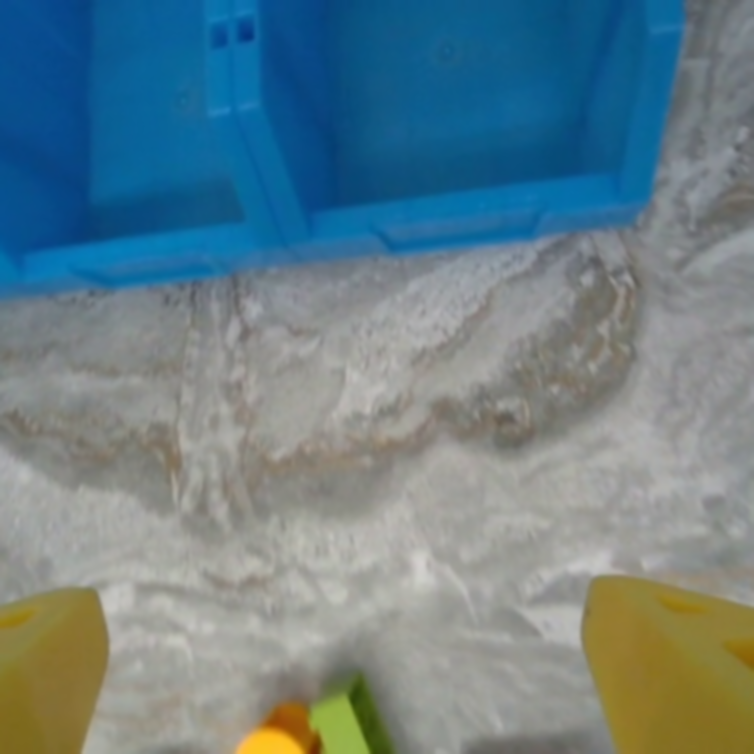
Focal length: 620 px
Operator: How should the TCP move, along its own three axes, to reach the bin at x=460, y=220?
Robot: 0.053 m right; 0.021 m up; 0.196 m forward
